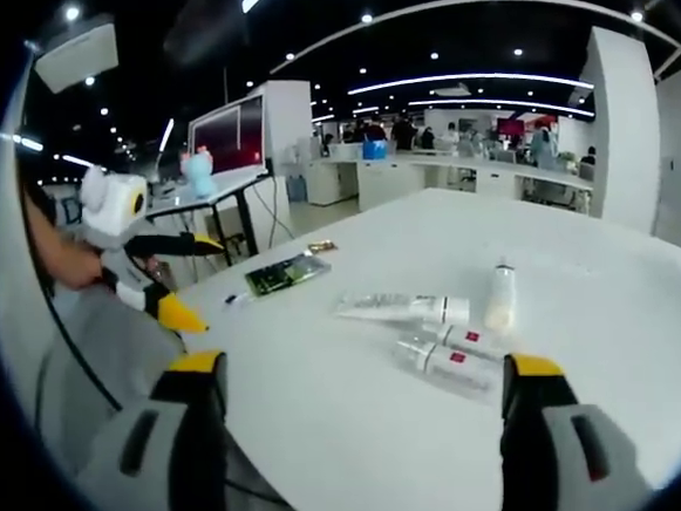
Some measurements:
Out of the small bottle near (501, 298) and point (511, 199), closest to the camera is the small bottle near (501, 298).
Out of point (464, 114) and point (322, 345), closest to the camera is point (322, 345).
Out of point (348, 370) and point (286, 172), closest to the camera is point (348, 370).
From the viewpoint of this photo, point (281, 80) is 3.7 m away.
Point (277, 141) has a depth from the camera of 3.9 m.
